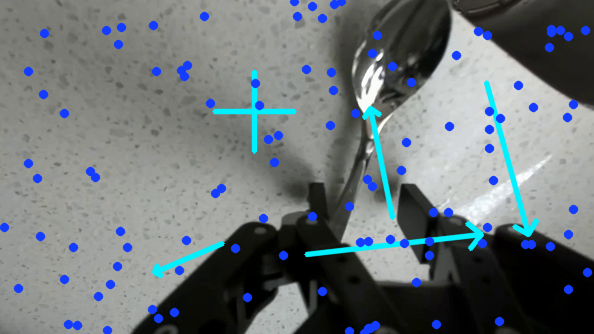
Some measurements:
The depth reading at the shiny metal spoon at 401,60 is 0.128 metres.
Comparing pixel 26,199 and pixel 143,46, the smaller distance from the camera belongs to pixel 143,46.
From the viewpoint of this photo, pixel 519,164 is 0.168 metres away.
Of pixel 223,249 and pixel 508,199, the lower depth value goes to pixel 223,249.
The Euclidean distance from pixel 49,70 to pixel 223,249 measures 0.108 metres.
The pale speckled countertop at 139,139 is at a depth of 0.157 metres.
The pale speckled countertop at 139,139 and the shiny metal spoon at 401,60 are 0.119 metres apart.
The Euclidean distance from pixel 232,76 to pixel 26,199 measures 0.125 metres.
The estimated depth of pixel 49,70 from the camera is 0.141 metres.
